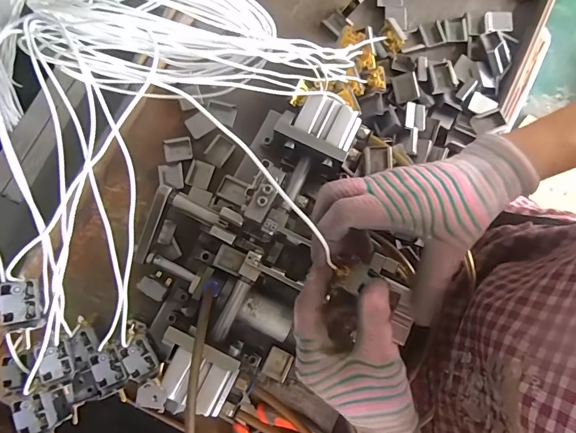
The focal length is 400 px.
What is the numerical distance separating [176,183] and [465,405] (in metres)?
0.359

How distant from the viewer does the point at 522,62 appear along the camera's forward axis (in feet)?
1.612

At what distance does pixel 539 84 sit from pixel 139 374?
1478mm

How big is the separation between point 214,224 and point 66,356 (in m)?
0.165

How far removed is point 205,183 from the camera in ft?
1.516

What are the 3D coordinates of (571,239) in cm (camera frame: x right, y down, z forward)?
(27.0, 2.2, 38.3)

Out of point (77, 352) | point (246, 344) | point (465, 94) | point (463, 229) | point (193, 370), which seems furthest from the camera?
point (465, 94)

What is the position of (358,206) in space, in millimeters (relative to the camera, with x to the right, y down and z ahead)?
(48, -7, 273)

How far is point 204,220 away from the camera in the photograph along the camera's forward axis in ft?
1.293

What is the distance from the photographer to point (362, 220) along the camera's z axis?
0.891ft

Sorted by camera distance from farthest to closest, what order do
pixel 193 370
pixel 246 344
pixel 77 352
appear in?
pixel 246 344 > pixel 77 352 > pixel 193 370

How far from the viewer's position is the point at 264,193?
37.7 centimetres

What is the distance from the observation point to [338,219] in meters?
0.274

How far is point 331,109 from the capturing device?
0.396 metres

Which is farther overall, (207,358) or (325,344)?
(207,358)

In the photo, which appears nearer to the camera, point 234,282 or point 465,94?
point 234,282

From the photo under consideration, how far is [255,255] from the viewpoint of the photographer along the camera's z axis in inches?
14.96

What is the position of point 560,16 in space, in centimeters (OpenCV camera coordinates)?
(91.4, -67.1, 135.2)

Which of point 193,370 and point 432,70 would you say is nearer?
point 193,370

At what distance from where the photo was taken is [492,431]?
0.292m

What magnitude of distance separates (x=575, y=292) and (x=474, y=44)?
0.359m

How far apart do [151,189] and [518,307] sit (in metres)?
0.382

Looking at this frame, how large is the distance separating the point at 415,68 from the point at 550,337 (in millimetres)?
331
